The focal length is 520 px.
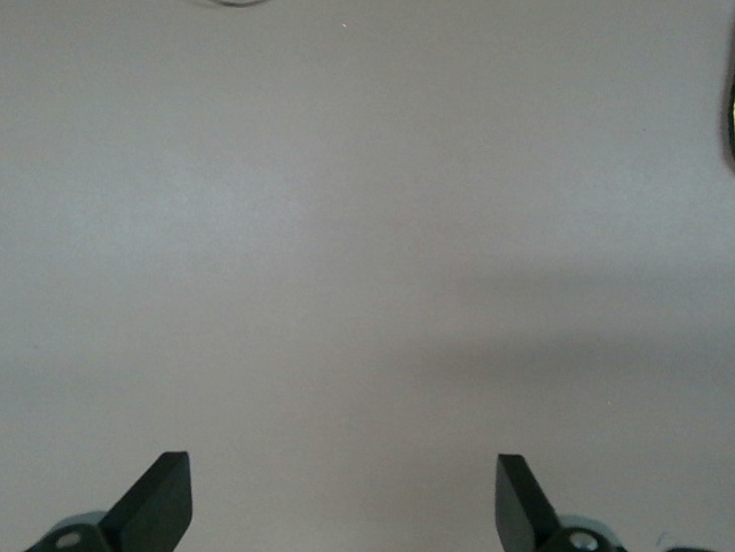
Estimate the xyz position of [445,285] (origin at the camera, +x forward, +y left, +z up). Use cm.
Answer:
(57.0, -8.6, -1.1)

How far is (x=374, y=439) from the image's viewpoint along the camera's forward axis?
0.583 m

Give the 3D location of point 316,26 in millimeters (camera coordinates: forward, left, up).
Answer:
(554, 54, 265)

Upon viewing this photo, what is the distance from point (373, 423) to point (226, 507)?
197 millimetres

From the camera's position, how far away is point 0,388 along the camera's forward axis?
581 millimetres

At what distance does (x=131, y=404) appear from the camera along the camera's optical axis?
582 millimetres

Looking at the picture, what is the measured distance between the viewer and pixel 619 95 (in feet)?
1.825

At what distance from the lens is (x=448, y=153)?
56.1 cm

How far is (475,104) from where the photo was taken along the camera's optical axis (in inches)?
21.97

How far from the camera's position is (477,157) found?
561 mm

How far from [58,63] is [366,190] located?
1.164ft

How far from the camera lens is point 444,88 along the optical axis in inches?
21.93

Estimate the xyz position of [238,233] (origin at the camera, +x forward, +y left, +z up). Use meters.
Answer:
(0.568, 0.140, 0.046)

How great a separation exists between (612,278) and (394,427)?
0.966 ft

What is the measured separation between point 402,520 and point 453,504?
0.202ft

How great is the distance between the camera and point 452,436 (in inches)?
22.91

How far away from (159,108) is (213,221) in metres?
0.132

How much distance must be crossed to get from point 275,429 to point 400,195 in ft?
0.971
